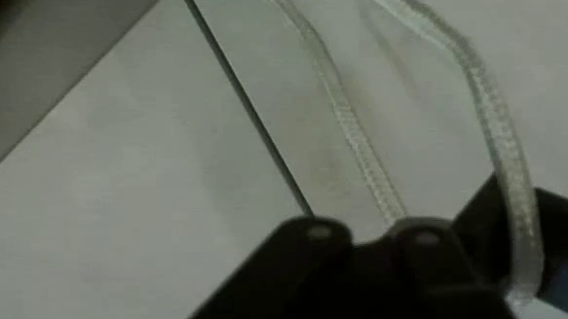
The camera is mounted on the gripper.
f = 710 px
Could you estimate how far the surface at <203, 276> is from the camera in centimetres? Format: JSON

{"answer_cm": 48.8}

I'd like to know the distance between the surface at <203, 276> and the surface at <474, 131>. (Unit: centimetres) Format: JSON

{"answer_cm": 20.7}

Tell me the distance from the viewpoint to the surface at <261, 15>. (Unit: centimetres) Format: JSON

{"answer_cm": 55.9}

